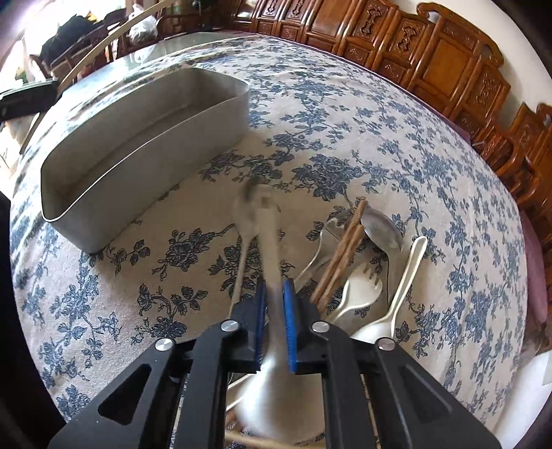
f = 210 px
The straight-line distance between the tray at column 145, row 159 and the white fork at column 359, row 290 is 17cm.
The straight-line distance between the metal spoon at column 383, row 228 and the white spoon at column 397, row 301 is 6cm.
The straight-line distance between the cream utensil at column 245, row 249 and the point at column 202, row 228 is 4cm.
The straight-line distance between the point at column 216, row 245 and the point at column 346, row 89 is 36cm.
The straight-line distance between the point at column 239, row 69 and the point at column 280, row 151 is 25cm.
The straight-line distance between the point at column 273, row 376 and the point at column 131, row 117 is 28cm.
